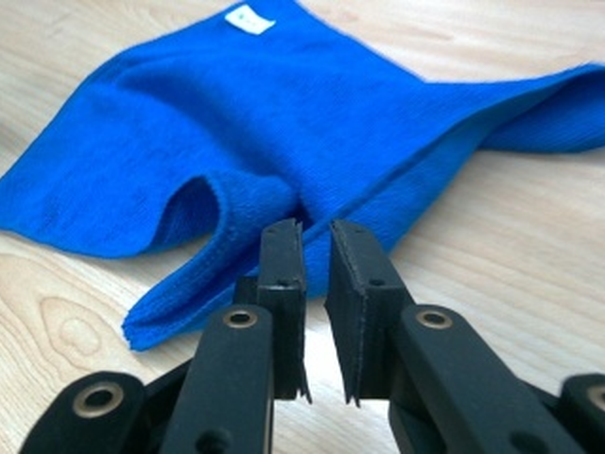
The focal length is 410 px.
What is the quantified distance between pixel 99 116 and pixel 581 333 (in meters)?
0.286

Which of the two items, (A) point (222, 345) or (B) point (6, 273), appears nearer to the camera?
(A) point (222, 345)

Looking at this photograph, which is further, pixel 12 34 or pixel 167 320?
pixel 12 34

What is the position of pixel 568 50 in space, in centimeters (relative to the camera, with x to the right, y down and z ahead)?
(16.1, -10.8, 25.8)

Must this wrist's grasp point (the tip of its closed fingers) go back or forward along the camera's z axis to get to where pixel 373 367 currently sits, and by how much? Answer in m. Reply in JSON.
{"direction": "back", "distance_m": 0.033}

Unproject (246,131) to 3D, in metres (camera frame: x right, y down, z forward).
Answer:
(-0.030, -0.051, 0.217)

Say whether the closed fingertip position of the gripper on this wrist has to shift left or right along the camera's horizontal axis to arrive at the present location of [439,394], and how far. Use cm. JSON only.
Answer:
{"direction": "right", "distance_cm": 1.6}

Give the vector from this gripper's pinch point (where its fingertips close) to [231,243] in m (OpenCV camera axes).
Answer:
(-0.030, -0.002, 0.048)

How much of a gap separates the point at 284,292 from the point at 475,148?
6.45 inches

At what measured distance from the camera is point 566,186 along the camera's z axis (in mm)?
198

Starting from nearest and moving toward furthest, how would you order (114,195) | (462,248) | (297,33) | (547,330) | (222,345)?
(222,345)
(547,330)
(462,248)
(114,195)
(297,33)

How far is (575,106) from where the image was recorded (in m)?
0.200

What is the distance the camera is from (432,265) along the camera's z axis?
0.593 ft

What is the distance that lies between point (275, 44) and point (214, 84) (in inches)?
3.27

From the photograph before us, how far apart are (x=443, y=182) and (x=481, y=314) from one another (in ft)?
0.200

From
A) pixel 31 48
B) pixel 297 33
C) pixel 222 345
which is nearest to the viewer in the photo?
pixel 222 345

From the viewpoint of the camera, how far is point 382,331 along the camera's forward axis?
7.8cm

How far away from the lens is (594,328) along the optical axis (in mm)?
159

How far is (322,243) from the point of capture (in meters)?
0.173

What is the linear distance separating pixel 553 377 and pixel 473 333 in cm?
10.8

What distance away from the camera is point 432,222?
194 millimetres

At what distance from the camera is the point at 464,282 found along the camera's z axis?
17.5 centimetres

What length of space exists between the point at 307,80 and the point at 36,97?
8.53 inches

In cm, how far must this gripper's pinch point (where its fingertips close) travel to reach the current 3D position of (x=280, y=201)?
7.0

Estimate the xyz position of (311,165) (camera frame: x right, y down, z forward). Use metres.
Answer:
(0.004, -0.029, 0.195)

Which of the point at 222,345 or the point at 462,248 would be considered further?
the point at 462,248

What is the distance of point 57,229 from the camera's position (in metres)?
0.214
